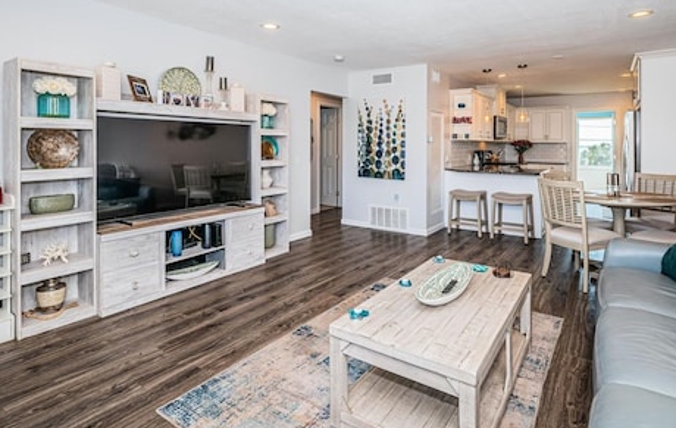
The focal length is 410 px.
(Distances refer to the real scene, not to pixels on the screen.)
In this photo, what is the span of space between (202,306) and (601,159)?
363 inches

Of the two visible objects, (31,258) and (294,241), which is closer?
(31,258)

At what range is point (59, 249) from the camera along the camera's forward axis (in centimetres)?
322

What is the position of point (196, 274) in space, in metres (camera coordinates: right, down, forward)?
(-1.28, 0.54, 3.87)

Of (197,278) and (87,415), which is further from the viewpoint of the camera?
(197,278)

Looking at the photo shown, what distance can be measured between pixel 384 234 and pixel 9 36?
453cm

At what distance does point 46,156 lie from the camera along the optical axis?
10.2 feet

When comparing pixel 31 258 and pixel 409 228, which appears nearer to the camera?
pixel 31 258

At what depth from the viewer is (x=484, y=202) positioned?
602 cm

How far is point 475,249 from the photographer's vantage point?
16.7 feet

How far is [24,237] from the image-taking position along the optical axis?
10.4 ft

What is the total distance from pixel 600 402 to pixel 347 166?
5.58m

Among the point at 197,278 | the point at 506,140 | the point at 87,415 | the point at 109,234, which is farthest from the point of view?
the point at 506,140

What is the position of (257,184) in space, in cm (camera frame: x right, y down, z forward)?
(-88, -33, 462)

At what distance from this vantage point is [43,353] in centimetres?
270

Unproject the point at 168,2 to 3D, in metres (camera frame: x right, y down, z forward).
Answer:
(-1.39, -1.75, 3.44)

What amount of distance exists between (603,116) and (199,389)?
974cm

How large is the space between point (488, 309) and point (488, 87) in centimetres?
632

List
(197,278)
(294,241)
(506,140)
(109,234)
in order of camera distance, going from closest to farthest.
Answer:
(109,234) → (197,278) → (294,241) → (506,140)

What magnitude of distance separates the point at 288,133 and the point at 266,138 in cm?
27

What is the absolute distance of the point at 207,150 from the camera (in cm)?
412

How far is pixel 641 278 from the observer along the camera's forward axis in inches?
93.5

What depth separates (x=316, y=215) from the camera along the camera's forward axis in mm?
7677
